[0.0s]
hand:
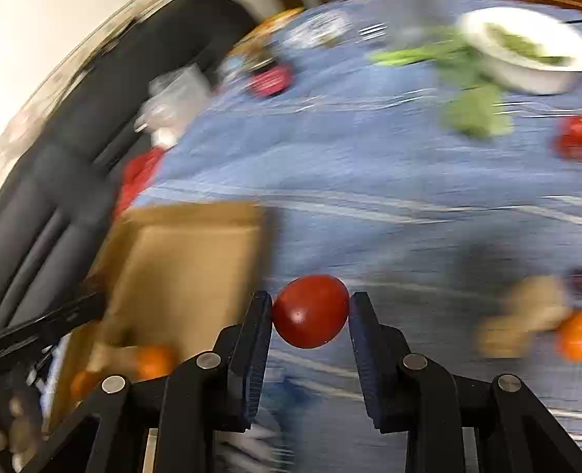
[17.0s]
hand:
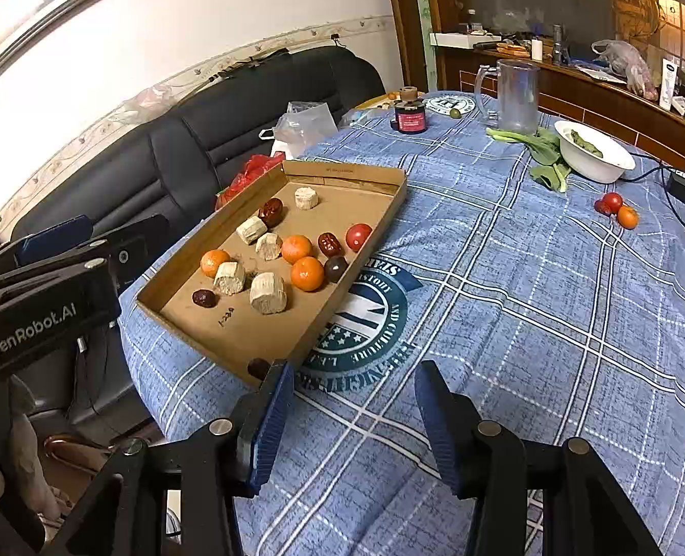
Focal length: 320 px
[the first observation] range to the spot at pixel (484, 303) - 187 millimetres
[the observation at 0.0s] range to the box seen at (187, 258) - 321 millimetres
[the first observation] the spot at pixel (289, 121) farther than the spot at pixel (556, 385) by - 236 millimetres
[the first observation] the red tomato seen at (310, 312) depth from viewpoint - 109 millimetres
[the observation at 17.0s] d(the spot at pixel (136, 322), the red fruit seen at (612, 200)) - 646 millimetres
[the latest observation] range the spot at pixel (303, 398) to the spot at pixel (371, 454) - 74 millimetres
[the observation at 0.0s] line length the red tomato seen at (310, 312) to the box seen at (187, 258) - 241 millimetres
